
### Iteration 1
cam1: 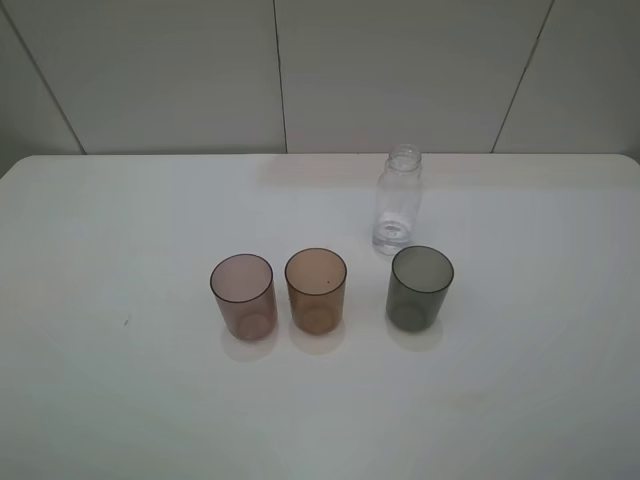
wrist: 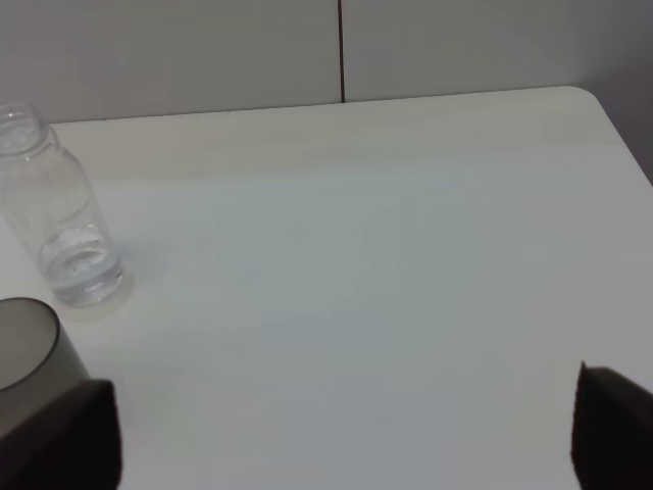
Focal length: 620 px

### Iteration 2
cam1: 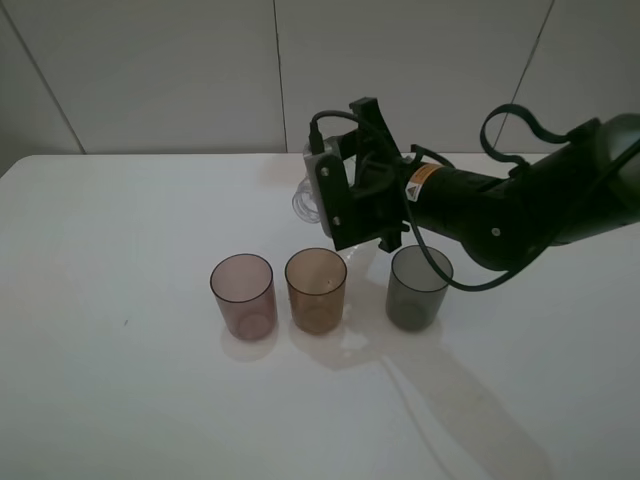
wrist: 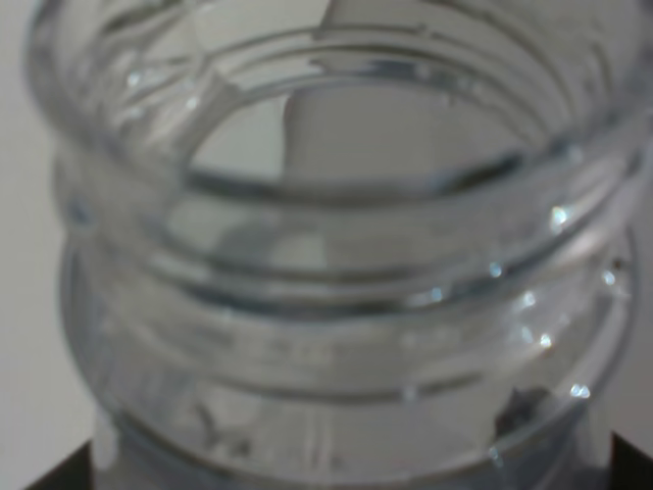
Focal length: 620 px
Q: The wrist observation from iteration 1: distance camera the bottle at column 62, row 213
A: 461 millimeters
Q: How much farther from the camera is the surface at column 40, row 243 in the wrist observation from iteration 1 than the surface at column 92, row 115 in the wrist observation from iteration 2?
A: 208 millimeters
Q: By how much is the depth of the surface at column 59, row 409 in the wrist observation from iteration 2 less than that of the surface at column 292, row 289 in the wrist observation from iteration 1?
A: 237 millimeters
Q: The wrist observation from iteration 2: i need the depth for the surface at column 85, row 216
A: 260 millimeters
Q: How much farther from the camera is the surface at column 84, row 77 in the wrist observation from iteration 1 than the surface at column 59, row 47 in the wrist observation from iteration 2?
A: 442 millimeters
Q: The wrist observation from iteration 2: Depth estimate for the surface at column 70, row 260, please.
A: 262 millimeters
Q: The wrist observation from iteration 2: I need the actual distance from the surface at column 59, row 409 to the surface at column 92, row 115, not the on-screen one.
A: 130 millimeters
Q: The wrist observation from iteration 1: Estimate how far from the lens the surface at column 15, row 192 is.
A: 430 millimeters
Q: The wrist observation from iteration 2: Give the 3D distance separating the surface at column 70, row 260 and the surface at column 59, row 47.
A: 85 millimeters
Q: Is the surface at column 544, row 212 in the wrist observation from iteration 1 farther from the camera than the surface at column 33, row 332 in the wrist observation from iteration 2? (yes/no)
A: Yes
